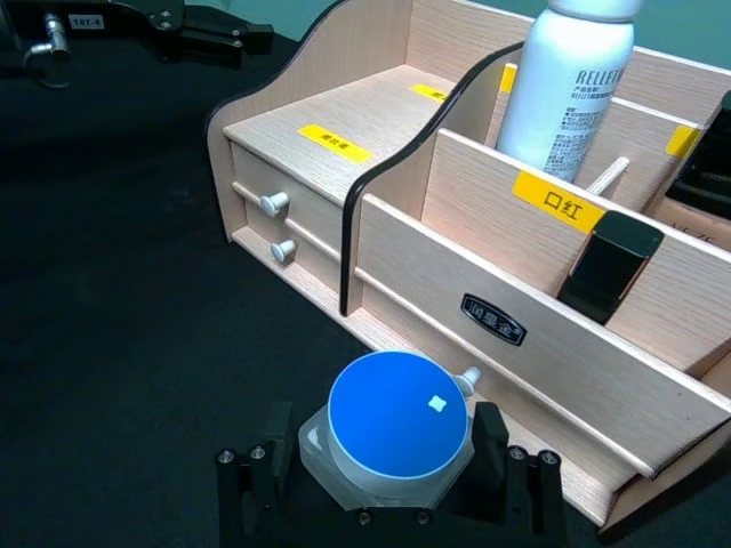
Question: 50 cm: is the spot at pixel (83, 461) farther than that from the camera? Return a boolean.
Answer: False

Question: Under 14 cm from the camera, the spot at pixel (554, 127)? Return a boolean.
Answer: False

Question: Depth reading at the spot at pixel (34, 103)? (in cm) Roughly is fine.
Answer: Approx. 44 cm.

Question: Distance of the spot at pixel (48, 232) from the lens? (in cm) Roughly is fine.
Answer: Approx. 31 cm.

Question: Find the distance between the spot at pixel (34, 103) and the spot at pixel (48, 232). (in cm) Roughly is fine.
Answer: Approx. 22 cm.

Question: Compare the spot at pixel (570, 250) with the spot at pixel (153, 185): which one is closer to the camera?
Answer: The spot at pixel (570, 250).

